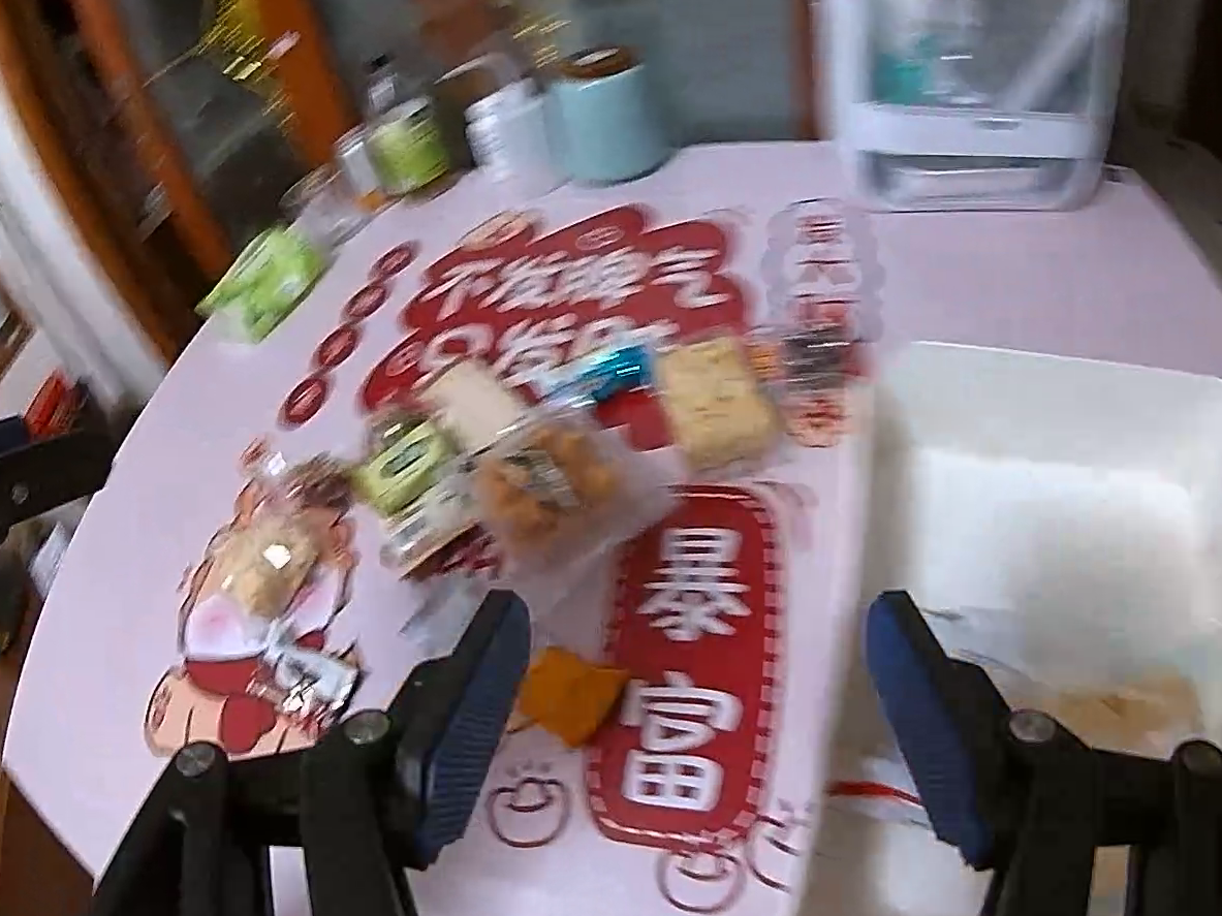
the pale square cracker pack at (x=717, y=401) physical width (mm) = 62
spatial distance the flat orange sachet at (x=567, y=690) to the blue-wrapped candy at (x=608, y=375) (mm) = 217
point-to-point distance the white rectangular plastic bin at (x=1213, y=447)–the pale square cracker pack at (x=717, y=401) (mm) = 317
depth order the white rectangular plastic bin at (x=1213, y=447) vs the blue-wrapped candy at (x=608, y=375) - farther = blue-wrapped candy
